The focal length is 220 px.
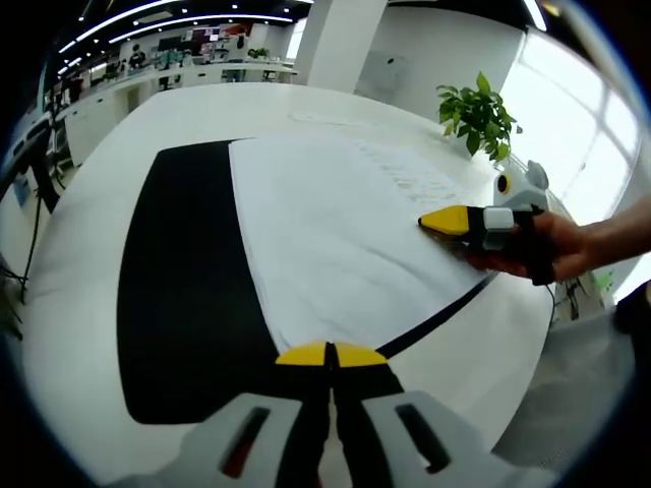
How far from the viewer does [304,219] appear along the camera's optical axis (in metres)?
0.188

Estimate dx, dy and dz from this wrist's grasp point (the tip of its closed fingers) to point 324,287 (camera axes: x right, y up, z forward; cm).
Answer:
(-0.6, 2.8, 3.3)

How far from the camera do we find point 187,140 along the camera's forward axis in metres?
0.249

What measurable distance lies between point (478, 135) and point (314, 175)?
74.8 centimetres

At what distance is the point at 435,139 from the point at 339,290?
0.806m

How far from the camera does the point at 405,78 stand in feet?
7.213

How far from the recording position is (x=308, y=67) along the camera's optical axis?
2004mm

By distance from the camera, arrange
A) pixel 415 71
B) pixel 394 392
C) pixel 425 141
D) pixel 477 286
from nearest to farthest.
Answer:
pixel 394 392
pixel 477 286
pixel 425 141
pixel 415 71

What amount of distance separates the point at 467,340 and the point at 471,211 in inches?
4.84

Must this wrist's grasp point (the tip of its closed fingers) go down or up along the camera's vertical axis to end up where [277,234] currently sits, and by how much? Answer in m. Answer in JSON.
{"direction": "up", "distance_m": 0.066}

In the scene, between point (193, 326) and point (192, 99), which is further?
point (192, 99)

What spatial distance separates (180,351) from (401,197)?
26.6 cm

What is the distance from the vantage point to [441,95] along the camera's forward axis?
67.0cm

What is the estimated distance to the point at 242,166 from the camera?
226mm

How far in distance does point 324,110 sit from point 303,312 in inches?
21.78

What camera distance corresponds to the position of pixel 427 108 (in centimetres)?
216.3

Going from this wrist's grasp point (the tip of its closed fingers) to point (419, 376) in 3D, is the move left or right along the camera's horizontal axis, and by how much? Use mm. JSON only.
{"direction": "right", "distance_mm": 61}

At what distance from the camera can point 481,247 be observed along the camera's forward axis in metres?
0.186

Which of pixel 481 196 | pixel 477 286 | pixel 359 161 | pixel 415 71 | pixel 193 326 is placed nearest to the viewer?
pixel 193 326

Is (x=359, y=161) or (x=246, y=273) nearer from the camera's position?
(x=246, y=273)

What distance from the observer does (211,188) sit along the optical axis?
0.624 feet

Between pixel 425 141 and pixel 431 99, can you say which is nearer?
pixel 425 141

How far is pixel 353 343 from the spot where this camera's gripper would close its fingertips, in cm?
1.7

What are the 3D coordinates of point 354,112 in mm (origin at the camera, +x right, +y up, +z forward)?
(82, 409, 573)

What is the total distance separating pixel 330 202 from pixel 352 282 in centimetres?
9.0

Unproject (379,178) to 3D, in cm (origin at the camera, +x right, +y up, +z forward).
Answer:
(6.9, 8.7, 26.9)

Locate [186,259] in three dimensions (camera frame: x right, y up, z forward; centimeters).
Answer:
(-10.5, -1.2, 13.5)
